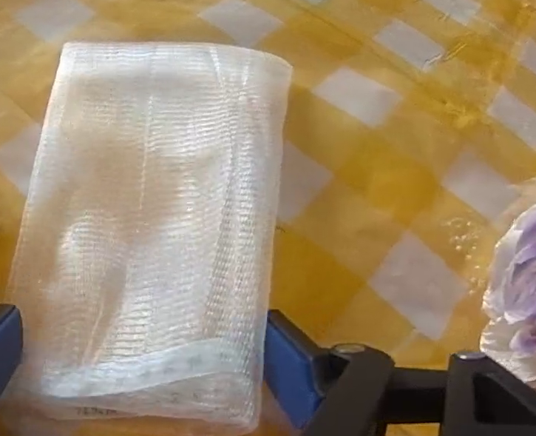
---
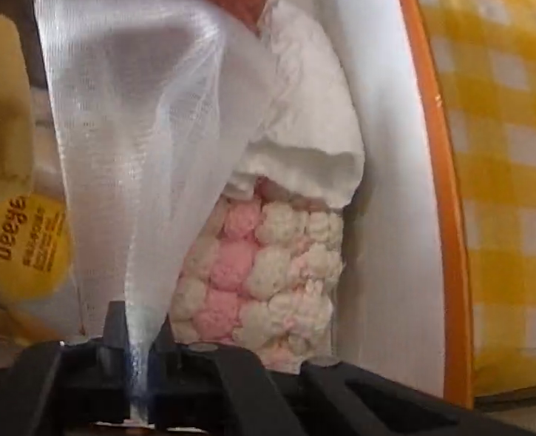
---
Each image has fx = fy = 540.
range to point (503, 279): 0.287 m.
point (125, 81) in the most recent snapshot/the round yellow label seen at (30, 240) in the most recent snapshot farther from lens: The round yellow label seen at (30, 240) in the most recent snapshot.
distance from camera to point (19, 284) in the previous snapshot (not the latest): 0.155 m.
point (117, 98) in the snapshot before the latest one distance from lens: 0.175 m.
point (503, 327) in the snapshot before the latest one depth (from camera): 0.164 m.
